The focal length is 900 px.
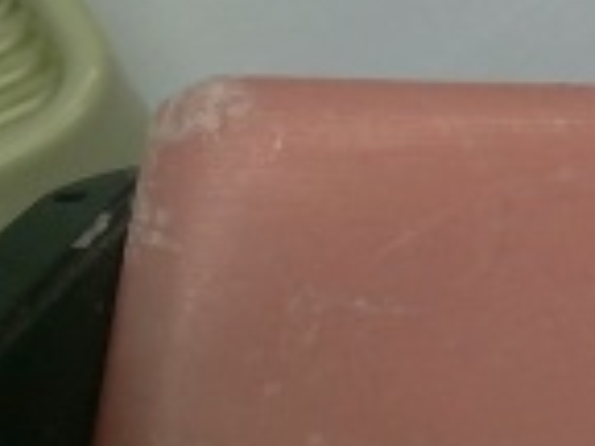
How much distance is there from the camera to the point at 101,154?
0.169 m

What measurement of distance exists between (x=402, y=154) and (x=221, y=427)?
0.024 m

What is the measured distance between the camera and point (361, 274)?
67mm

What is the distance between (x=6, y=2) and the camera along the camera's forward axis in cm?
19.4

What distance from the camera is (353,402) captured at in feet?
0.208

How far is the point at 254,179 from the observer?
7.0 cm

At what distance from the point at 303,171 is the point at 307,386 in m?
0.016

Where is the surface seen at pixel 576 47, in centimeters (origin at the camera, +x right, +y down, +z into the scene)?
(6.2, -3.9, 19.2)

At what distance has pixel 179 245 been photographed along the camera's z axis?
0.070 meters

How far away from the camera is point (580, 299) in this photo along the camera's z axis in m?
0.064

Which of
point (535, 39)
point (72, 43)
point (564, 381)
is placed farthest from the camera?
point (535, 39)

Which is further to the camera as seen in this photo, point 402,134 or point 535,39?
point 535,39

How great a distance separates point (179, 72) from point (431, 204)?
143mm

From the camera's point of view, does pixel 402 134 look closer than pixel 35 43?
Yes

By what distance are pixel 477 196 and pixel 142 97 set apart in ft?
0.472

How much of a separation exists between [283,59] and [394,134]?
0.441 ft

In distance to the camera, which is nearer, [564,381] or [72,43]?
[564,381]

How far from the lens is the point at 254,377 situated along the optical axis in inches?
2.57

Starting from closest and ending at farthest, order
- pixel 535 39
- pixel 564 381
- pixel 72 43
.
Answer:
1. pixel 564 381
2. pixel 72 43
3. pixel 535 39

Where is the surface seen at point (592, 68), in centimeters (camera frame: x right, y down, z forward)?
(6.5, -3.4, 18.9)

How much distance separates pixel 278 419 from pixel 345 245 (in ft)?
0.043

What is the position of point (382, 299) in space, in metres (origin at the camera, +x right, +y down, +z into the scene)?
(0.006, 0.006, 0.066)

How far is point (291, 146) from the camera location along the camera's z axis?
0.231ft
